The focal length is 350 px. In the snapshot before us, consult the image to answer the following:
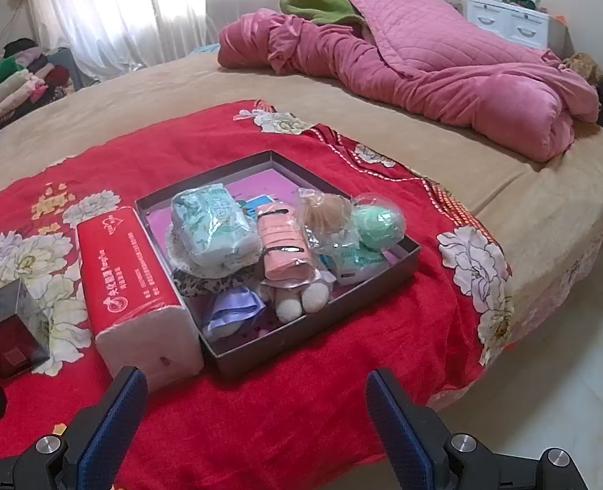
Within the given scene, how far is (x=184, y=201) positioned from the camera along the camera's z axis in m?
0.297

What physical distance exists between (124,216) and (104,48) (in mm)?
2657

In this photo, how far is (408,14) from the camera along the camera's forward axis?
0.890 m

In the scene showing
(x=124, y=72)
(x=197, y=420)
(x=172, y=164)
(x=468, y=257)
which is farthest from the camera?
(x=124, y=72)

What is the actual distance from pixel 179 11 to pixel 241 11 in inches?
21.88

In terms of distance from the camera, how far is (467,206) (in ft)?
1.472

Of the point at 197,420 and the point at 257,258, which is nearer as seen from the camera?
the point at 197,420

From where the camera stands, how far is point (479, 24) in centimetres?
161.3

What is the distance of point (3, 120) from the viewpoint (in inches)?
51.88

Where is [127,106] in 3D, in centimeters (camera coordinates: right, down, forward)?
(-55.8, -47.5, 101.3)

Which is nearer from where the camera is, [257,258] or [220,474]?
[220,474]

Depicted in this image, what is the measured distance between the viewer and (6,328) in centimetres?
25.9

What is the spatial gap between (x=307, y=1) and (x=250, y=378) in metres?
1.260

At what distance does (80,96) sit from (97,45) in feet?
3.903

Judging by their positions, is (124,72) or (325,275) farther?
(124,72)

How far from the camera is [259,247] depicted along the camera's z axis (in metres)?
0.294

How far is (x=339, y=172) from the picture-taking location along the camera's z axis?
1.711 ft

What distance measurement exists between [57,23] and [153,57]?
877mm

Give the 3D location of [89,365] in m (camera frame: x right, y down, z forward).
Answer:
(-0.206, 0.115, 0.288)

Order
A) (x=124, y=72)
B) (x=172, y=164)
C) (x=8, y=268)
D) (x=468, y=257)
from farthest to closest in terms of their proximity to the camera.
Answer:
(x=124, y=72) > (x=172, y=164) > (x=8, y=268) > (x=468, y=257)

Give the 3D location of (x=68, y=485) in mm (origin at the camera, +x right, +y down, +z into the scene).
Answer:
(-49, 51, 51)

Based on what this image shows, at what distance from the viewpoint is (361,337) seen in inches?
11.76

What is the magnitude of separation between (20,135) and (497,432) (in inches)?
73.28
